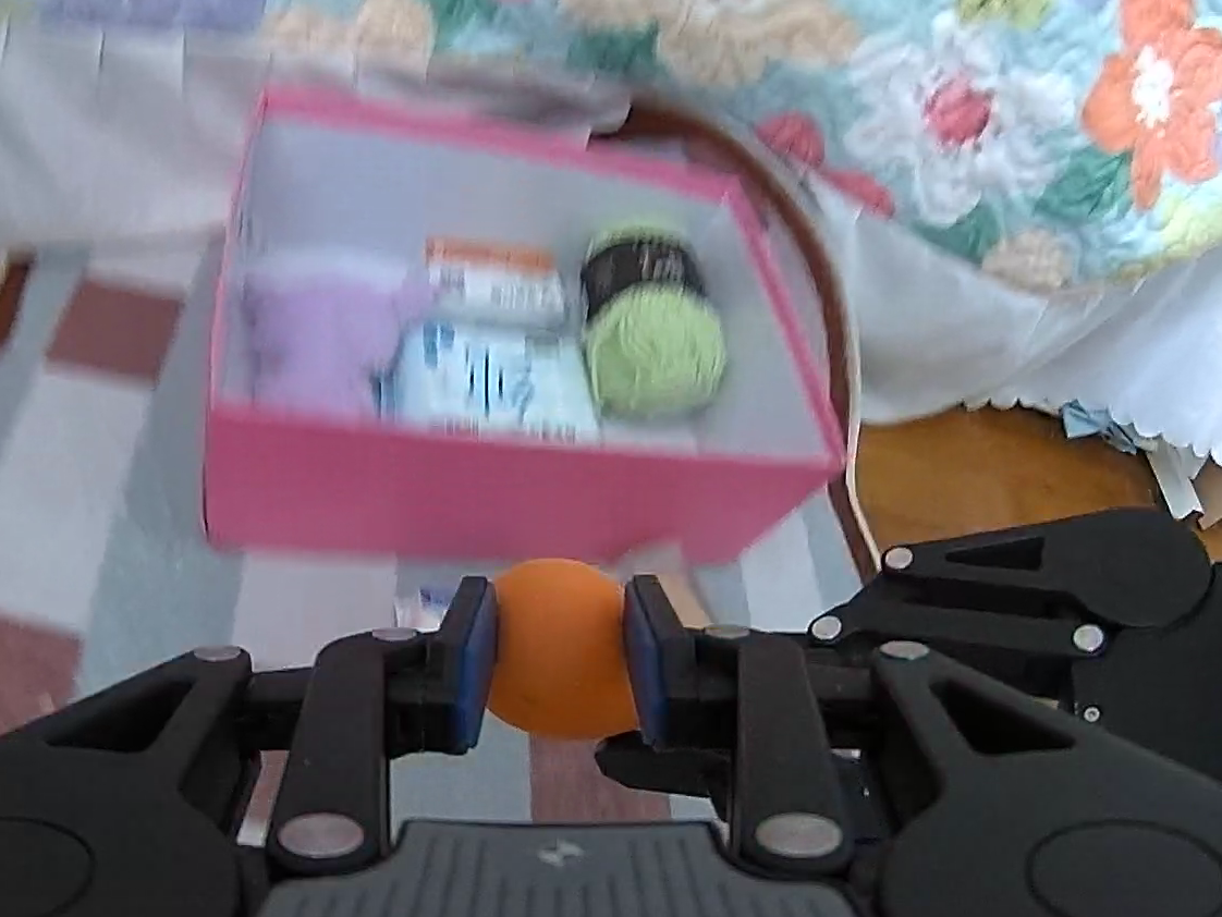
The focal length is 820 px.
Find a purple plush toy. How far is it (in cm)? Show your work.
Pixel: (326, 335)
Opposite edges: (249, 338), (398, 350)
Size in the image = √((398 − 249)² + (350 − 338)²) = 149 px
Real size ≈ 7.7 cm
Distance = focal length × real size / size in the image = 820 × 7.7 / 149 = 42.4 cm
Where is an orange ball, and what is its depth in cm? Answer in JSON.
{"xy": [561, 680], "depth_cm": 14.1}
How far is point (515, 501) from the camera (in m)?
0.34
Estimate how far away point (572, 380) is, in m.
0.46
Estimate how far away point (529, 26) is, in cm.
43.1
